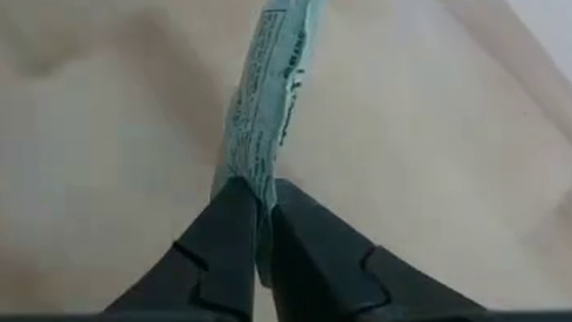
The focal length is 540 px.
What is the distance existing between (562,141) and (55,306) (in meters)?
0.166

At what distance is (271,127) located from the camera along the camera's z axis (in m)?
0.106

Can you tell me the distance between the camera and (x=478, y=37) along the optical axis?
0.613 feet

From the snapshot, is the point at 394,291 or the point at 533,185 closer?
the point at 394,291

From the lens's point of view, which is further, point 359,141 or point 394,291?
point 359,141

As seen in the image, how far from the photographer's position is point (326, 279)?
7.2cm

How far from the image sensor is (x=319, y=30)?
17.1 centimetres

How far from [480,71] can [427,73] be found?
0.063ft

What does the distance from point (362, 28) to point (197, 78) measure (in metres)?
0.057

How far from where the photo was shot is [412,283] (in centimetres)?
7.1

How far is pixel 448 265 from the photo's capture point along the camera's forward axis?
0.565 ft

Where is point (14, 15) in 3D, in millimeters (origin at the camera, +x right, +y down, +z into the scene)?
(-78, -41, 143)

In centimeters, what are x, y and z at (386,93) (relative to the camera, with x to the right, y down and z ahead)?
(3.1, -2.2, 17.4)

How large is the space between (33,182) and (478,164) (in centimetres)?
13.5

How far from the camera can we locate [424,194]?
0.173 meters

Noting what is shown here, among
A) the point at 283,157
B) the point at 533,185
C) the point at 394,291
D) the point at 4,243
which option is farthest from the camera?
the point at 533,185

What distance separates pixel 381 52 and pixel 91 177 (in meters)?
0.097

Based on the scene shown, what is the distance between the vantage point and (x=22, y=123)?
0.141 m

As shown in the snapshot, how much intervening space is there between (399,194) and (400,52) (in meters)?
0.046

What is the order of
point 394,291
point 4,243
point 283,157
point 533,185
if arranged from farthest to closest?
point 533,185
point 283,157
point 4,243
point 394,291

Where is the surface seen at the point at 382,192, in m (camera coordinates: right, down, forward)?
(0.029, 0.009, 0.169)

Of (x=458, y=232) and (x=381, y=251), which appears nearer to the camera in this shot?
(x=381, y=251)

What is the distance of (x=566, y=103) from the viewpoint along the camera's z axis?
193mm
